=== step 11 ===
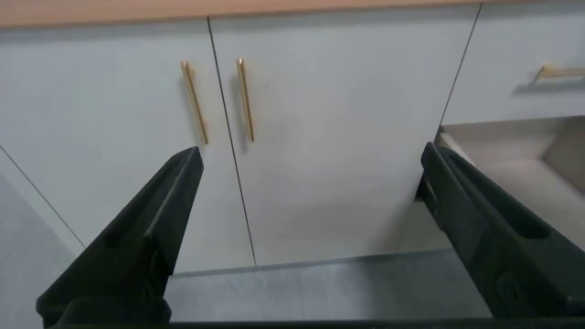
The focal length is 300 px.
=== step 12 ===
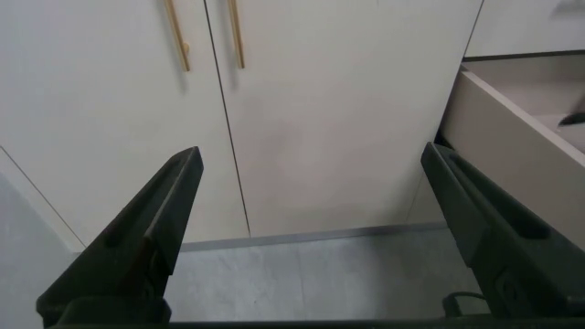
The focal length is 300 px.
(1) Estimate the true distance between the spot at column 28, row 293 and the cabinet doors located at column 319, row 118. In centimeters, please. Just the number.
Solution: 63.9
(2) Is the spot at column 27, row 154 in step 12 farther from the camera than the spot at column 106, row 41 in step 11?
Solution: yes
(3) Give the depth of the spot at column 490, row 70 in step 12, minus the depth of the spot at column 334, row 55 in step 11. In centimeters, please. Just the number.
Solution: 7.7
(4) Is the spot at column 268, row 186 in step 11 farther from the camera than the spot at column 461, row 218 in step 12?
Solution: yes
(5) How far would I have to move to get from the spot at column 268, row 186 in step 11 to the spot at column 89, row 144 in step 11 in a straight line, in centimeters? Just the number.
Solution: 32.9
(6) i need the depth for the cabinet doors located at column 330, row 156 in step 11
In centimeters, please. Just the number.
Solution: 57.9
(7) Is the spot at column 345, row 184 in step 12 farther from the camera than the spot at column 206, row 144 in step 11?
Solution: yes
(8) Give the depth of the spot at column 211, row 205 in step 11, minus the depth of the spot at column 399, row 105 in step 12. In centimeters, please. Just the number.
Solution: 10.6
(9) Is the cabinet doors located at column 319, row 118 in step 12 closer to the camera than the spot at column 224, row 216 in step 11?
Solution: yes
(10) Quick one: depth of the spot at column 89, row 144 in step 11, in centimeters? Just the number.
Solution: 49.2
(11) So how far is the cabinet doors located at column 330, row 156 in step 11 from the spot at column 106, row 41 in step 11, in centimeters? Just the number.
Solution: 40.4
